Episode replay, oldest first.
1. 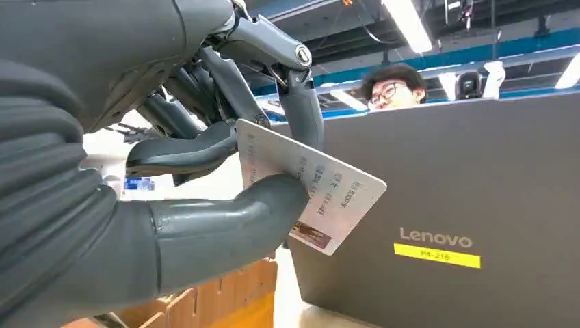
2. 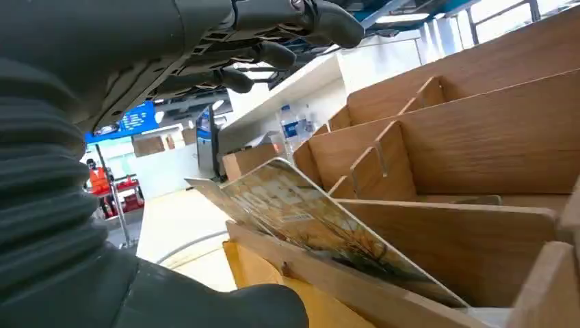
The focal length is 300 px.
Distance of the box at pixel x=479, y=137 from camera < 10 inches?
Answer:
yes
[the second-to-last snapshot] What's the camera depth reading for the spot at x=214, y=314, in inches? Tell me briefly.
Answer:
I'd say 9.8 inches.
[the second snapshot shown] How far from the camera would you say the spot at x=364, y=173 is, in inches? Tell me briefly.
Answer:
Estimated at 6.5 inches.
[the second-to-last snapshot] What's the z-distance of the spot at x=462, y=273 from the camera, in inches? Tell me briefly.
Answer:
About 9.4 inches from the camera.
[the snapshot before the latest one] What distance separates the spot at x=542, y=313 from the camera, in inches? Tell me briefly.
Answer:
Its depth is about 8.4 inches.
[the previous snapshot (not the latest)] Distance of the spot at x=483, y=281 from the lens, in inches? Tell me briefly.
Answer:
Its depth is about 9.1 inches.
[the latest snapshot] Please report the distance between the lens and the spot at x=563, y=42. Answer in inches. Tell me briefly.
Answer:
Its depth is about 5.6 inches.
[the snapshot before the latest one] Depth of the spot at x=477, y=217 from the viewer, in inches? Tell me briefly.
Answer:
Around 8.6 inches.
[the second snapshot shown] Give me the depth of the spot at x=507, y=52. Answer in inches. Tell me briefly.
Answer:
The camera is 6.4 inches from the spot at x=507, y=52.
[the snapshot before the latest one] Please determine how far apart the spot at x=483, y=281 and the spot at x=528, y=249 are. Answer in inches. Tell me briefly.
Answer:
It comes to 1.7 inches.
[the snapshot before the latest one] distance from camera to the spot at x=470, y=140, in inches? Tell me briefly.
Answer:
8.0 inches or so.
